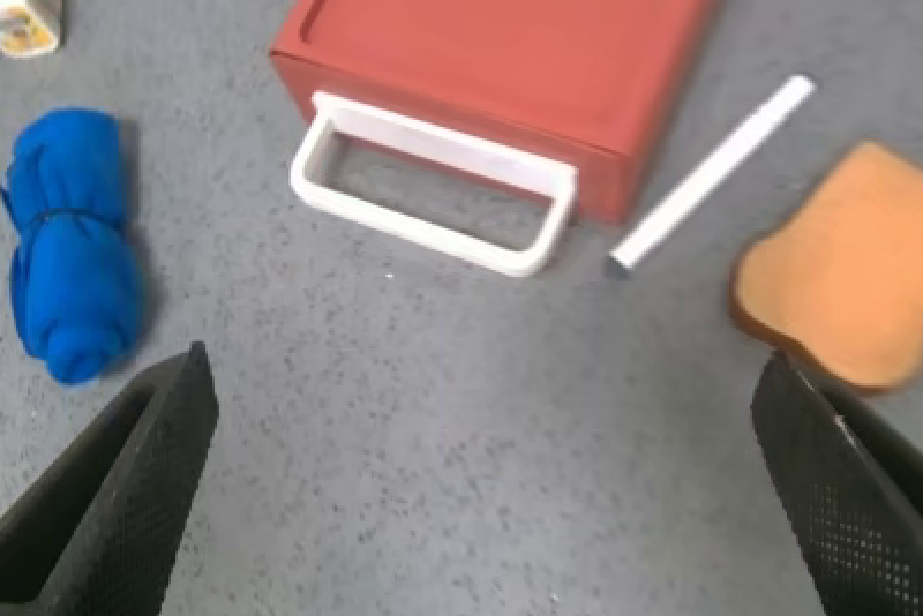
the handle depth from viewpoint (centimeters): 39.0
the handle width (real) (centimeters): 5.8
